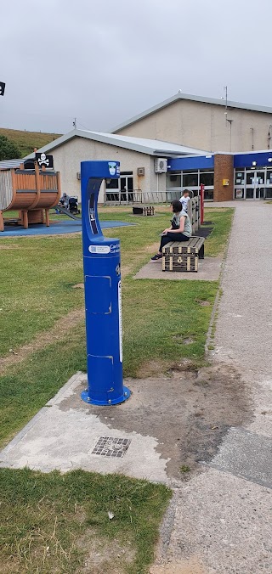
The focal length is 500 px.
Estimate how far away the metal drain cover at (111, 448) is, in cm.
337.1
